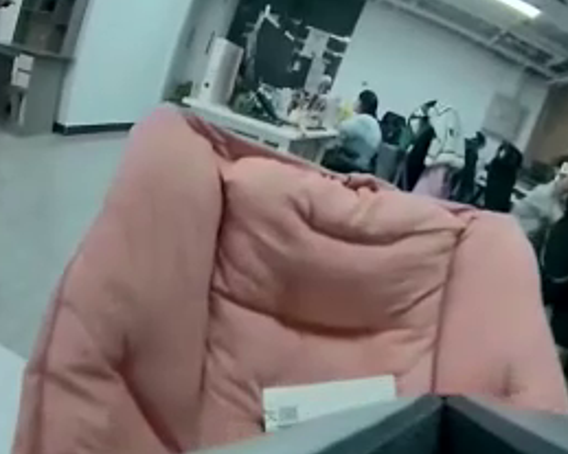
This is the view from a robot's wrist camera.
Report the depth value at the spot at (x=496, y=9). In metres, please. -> 2.907 metres.
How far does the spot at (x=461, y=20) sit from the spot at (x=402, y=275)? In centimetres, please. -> 452.5 centimetres.
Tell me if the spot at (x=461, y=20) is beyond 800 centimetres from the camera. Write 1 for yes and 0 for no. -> 0
